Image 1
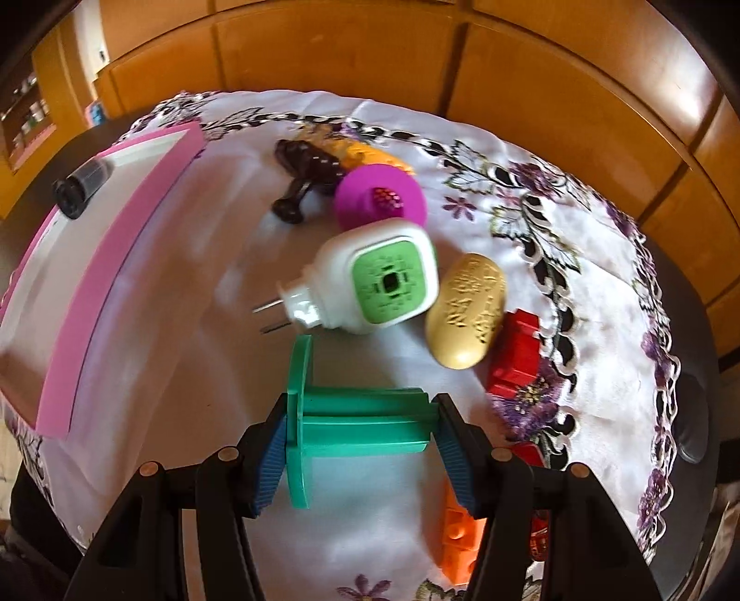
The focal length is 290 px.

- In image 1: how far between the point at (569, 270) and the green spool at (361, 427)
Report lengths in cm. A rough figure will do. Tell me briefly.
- Roughly 21 centimetres in a straight line.
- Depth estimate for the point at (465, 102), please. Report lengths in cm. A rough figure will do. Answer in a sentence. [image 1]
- The depth is 29 centimetres.
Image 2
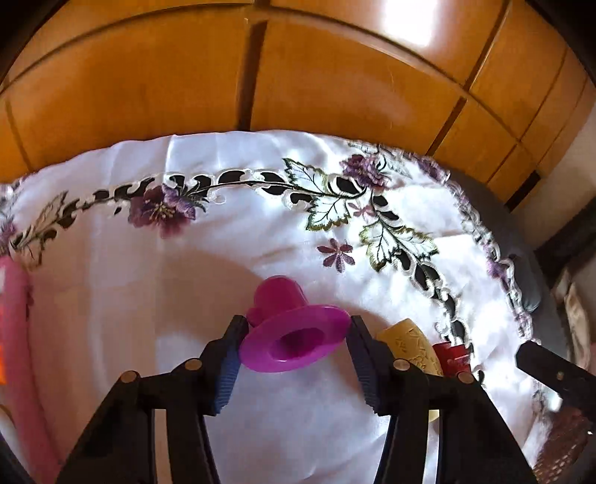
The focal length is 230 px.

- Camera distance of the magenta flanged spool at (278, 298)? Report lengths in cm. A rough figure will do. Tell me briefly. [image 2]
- About 12 centimetres.
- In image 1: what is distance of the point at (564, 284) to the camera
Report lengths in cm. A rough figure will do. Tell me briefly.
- Depth: 19 centimetres.
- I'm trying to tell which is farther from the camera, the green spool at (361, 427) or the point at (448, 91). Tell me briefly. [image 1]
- The point at (448, 91).
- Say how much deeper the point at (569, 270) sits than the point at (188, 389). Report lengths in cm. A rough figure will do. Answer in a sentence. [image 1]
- It's 6 centimetres farther away.
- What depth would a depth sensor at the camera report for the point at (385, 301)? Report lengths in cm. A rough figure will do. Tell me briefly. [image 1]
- Somewhere near 13 centimetres.
